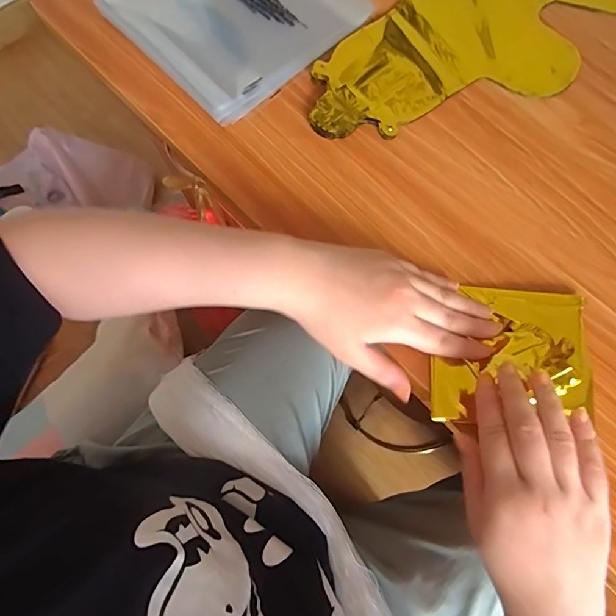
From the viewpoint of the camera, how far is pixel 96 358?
64.9cm

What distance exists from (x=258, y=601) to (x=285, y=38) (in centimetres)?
50.7

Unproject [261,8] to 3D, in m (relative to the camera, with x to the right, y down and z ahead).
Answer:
(-0.046, -0.312, 0.458)

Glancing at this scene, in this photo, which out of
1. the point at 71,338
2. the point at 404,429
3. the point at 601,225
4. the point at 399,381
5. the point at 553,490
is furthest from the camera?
the point at 404,429

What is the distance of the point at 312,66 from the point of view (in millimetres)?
426

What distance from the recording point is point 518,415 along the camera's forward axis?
0.273 meters

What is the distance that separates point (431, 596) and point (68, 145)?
3.873ft

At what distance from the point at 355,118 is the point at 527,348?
0.856ft

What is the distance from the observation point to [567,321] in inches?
13.05

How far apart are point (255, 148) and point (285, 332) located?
0.709ft

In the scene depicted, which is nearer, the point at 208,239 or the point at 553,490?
the point at 553,490

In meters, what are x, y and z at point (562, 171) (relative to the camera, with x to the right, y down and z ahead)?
(0.238, -0.127, 0.382)

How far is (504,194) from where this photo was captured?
0.380m

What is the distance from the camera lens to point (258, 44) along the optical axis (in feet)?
1.464

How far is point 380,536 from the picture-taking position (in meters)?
0.494

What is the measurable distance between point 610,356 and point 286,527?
32.5cm

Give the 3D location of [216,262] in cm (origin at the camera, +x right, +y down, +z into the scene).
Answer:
(-6.6, -3.4, 32.8)

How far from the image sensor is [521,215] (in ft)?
1.219

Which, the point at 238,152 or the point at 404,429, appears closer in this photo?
the point at 238,152

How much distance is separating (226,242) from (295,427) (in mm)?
286

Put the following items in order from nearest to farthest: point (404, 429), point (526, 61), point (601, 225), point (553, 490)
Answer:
point (553, 490) → point (601, 225) → point (526, 61) → point (404, 429)

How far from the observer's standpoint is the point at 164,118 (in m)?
0.426

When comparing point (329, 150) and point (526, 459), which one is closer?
point (526, 459)
